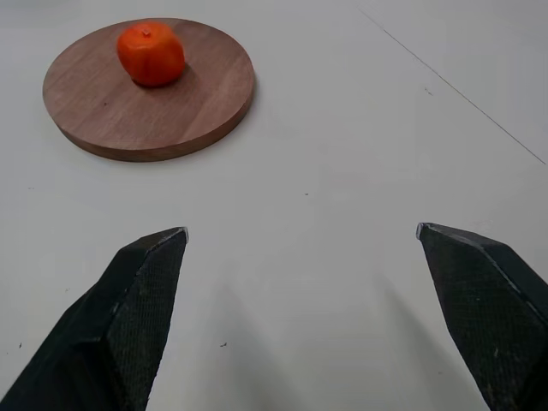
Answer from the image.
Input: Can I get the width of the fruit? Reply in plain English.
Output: 0.039 m wide.
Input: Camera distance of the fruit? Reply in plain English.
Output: It's roughly 0.204 m from the lens.
